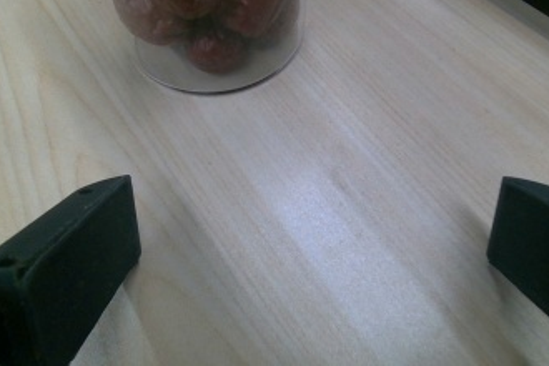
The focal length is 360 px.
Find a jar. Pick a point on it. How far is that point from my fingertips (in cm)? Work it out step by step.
Where the fingertips would meet: at (309, 187), depth ≈ 11.2 cm
Jar: at (212, 19), depth ≈ 10.0 cm
Ahead = object depth - fingertip depth = 10.0 - 11.2 = -1.2 cm
Right of the fingertips ≈ -2.8 cm
Down from the fingertips ≈ -4.7 cm
Distance = √(ahead² + right² + down²) = √((-1.2)² + (-2.8)² + (-4.7)²) = 5.6 cm
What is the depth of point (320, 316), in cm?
8.9
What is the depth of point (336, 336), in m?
0.087
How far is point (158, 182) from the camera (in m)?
0.106
